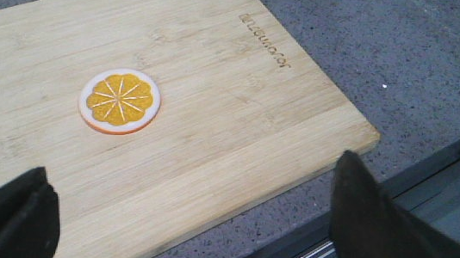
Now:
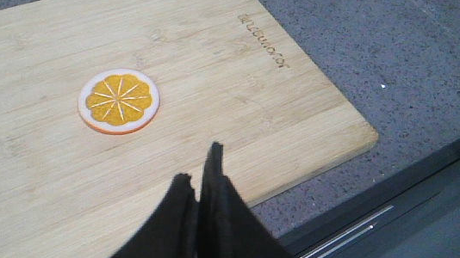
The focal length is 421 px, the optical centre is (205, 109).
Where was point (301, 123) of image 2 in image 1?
[303, 123]
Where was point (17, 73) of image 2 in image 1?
[18, 73]
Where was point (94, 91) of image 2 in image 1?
[95, 91]
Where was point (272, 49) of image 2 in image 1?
[273, 49]
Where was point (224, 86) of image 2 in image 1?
[225, 86]
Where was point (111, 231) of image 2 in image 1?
[112, 231]
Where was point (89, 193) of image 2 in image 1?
[90, 193]
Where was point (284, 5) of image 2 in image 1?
[285, 5]
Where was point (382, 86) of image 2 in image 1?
[384, 86]
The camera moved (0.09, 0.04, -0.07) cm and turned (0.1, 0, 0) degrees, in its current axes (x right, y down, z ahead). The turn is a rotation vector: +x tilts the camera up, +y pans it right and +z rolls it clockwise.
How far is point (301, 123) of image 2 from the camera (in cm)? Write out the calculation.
In image 1: (303, 123)
Lens distortion: small
Corrected for the turn = (303, 123) rotated by (-0.1, 0, 0) degrees = (303, 124)
Disparity in x = 303 - 301 = 2 px, too small to triangulate
Depth by eye ≈ 30.7 cm
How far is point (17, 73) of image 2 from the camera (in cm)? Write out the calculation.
In image 1: (18, 73)
Lens distortion: small
Corrected for the turn = (18, 73) rotated by (-0.1, 0, 0) degrees = (18, 74)
Disparity in x = 18 - 17 = 1 px, too small to triangulate
Depth by eye ≈ 31.5 cm
